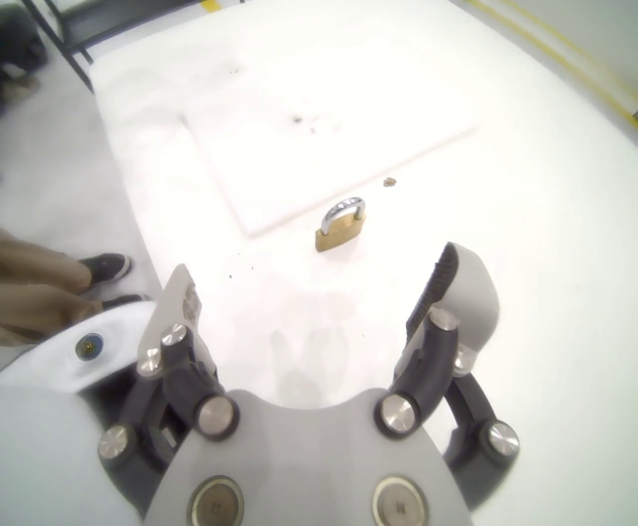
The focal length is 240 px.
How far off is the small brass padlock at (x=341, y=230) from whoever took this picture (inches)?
About 8.2 inches.
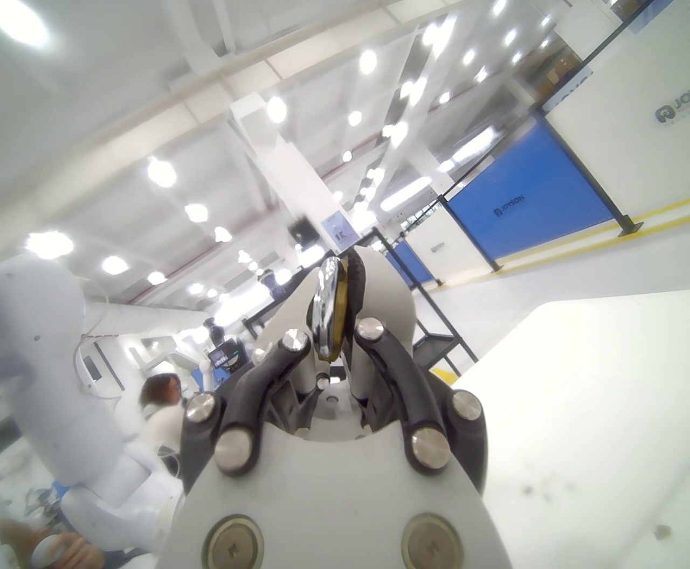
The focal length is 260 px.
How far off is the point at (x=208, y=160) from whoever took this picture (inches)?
About 156.3 inches.
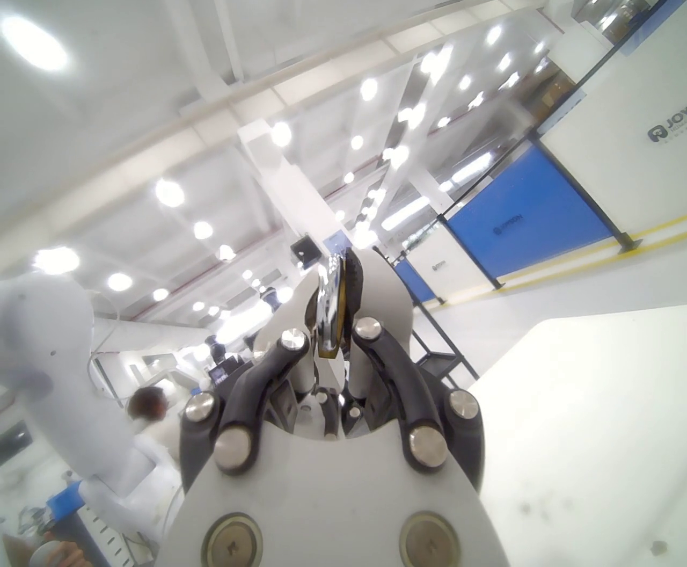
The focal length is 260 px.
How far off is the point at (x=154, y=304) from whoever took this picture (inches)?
About 222.9 inches.
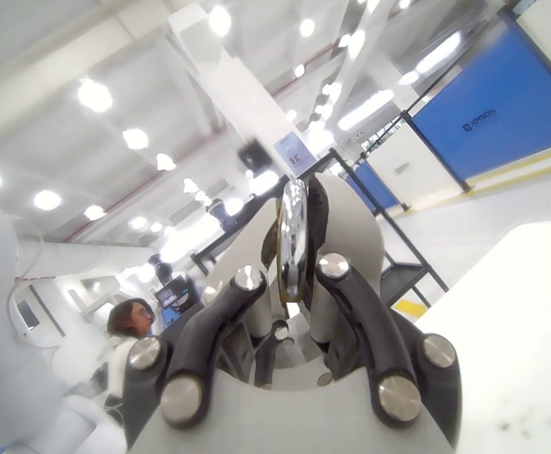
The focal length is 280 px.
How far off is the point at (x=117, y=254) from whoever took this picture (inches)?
About 259.8 inches.
